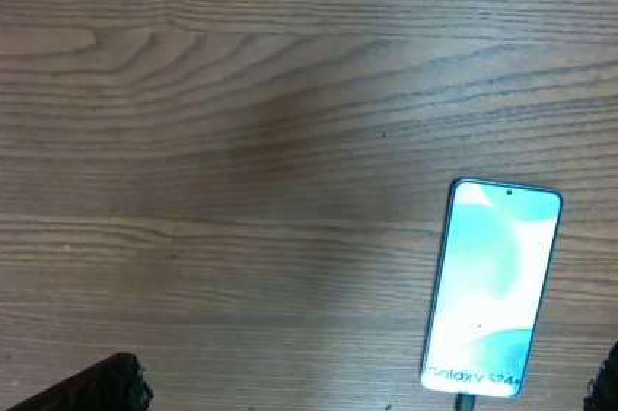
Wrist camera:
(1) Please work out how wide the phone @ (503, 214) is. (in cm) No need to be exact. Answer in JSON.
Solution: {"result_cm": 8}
